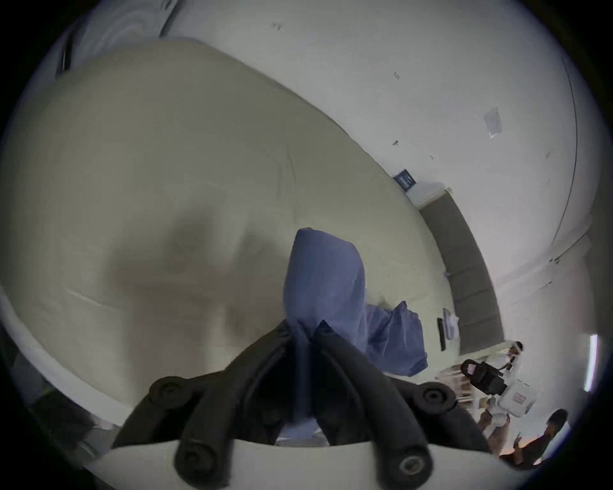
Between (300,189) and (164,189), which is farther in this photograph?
(300,189)

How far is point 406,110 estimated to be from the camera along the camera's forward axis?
2.475ft

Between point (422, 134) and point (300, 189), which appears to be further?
point (422, 134)

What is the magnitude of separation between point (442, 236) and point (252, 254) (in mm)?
1278

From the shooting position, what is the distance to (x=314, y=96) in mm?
756

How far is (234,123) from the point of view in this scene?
0.300 m

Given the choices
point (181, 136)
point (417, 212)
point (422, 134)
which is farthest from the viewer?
point (417, 212)

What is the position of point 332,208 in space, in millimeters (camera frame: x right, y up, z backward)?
(55, 82, -388)

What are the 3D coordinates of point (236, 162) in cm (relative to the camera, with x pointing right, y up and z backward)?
(-11.6, 13.8, -26.5)

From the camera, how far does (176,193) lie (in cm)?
18.3

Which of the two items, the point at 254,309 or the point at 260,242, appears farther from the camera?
the point at 260,242

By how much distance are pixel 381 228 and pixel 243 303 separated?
47.0cm

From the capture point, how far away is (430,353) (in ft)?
1.503

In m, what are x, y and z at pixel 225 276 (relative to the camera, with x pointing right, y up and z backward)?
(-0.092, -0.035, -0.191)

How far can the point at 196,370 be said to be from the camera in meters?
0.128

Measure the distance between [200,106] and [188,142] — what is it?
0.436 ft

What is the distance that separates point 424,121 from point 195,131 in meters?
1.202

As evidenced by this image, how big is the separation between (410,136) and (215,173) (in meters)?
1.178

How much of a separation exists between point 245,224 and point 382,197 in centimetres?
63.4

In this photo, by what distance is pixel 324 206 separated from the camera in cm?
37.2

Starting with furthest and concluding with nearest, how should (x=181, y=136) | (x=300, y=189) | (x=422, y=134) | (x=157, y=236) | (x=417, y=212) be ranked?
(x=417, y=212), (x=422, y=134), (x=300, y=189), (x=181, y=136), (x=157, y=236)

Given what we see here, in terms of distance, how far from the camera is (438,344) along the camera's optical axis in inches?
21.06

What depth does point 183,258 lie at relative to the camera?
16.6 centimetres
